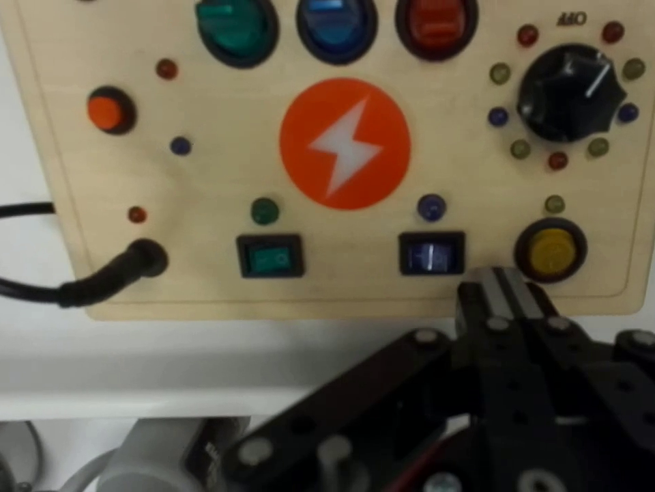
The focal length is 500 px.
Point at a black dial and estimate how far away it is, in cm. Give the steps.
Location: (570, 93)
Edge pixels: (554, 48), (583, 137)
Apparent span = √((583 - 554)² + (137 - 48)²) = 94 px
Physical span ≈ 2.4 cm
Distance from the camera = focal length · physical span / apparent span = 500 · 2.4 / 94 = 12.8 cm
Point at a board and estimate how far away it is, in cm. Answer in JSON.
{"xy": [348, 290], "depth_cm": 16.8}
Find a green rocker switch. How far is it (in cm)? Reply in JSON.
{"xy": [270, 257], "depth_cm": 16.2}
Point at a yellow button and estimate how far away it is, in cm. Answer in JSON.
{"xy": [550, 251], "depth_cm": 15.4}
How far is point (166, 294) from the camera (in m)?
0.173
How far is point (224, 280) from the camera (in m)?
0.169
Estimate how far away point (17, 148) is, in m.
0.183
